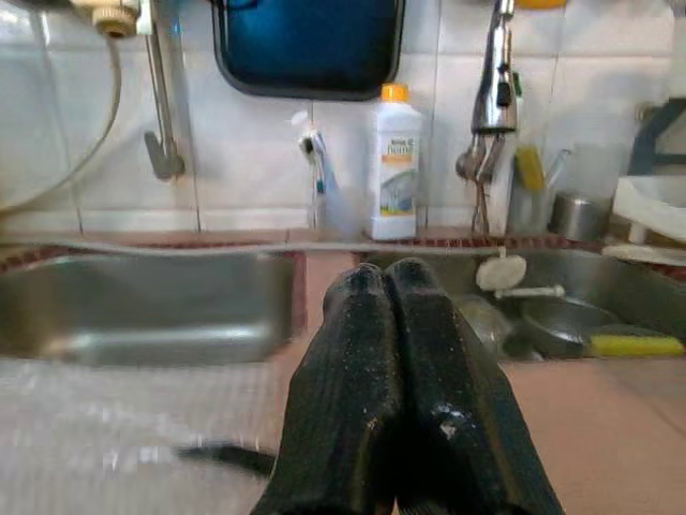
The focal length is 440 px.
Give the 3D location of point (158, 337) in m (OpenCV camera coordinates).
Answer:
(-0.286, 0.132, 0.674)

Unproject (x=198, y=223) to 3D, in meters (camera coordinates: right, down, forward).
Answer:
(-0.236, -0.049, 0.719)

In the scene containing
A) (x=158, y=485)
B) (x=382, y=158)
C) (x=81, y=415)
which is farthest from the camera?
(x=382, y=158)

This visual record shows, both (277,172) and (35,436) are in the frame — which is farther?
(277,172)

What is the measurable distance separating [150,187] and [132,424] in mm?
511

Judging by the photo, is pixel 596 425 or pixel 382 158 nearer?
pixel 596 425

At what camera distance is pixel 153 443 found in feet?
0.826

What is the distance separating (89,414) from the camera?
0.271 meters

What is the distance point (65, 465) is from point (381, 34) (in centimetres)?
59.7

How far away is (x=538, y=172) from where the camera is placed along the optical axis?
647mm

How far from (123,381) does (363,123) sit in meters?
0.522

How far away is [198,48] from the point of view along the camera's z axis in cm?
63.5

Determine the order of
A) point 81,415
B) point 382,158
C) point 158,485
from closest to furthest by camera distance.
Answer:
point 158,485
point 81,415
point 382,158

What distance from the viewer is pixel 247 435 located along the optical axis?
0.865ft

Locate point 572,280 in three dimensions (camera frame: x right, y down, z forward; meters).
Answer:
(0.367, 0.043, 0.674)

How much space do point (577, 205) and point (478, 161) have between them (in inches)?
6.83

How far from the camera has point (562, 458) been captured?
26.0cm

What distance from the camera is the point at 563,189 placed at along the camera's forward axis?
696 millimetres

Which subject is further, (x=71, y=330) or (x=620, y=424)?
(x=71, y=330)

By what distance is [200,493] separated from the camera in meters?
0.225

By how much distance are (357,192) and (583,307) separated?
0.393 meters

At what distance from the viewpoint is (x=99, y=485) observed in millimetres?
225

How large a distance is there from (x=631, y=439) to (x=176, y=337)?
599mm
